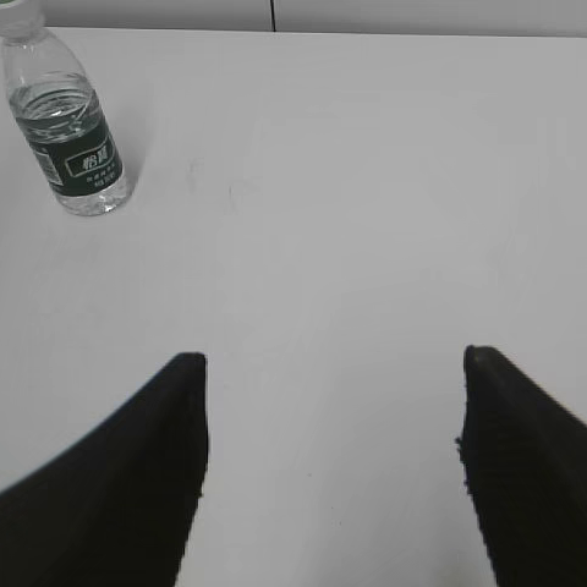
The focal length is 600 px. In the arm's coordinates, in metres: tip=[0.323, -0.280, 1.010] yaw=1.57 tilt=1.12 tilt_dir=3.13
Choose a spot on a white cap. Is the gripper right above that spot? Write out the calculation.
White cap: pixel (14, 17)
Going straight down, the gripper lands: below the picture
Gap right in the picture ≈ -0.194 m
Gap up in the picture ≈ 0.307 m
Picture right, in the arm's axes = (cos(yaw), sin(yaw)) = (cos(1.57), sin(1.57)) = (0.001, 1.000)
Picture up, in the arm's axes = (-sin(yaw), cos(yaw)) = (-1.000, 0.001)
Move = gap right × picture right + gap up × picture up = -0.194 × (0.001, 1.000) + 0.307 × (-1.000, 0.001) = (-0.307, -0.194) m
Target = tip + move = (0.323, -0.280) + (-0.307, -0.194) = (0.016, -0.474) m
Distance to move = √((-0.307)² + (-0.194)²) = 0.363 m
Lined up (within 0.02 m)? 0.363 ≥ 0.02, so no
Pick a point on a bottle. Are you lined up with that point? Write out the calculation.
Bottle: pixel (54, 103)
Going straight down, the gripper lands: below the picture
Gap right in the picture ≈ -0.182 m
Gap up in the picture ≈ 0.292 m
Picture right, in the arm's axes = (cos(yaw), sin(yaw)) = (cos(1.57), sin(1.57)) = (0.001, 1.000)
Picture up, in the arm's axes = (-sin(yaw), cos(yaw)) = (-1.000, 0.001)
Move = gap right × picture right + gap up × picture up = -0.182 × (0.001, 1.000) + 0.292 × (-1.000, 0.001) = (-0.292, -0.182) m
Target = tip + move = (0.323, -0.280) + (-0.292, -0.182) = (0.031, -0.462) m
Distance to move = √((-0.292)² + (-0.182)²) = 0.344 m
Lined up (within 0.02 m)? 0.344 ≥ 0.02, so no
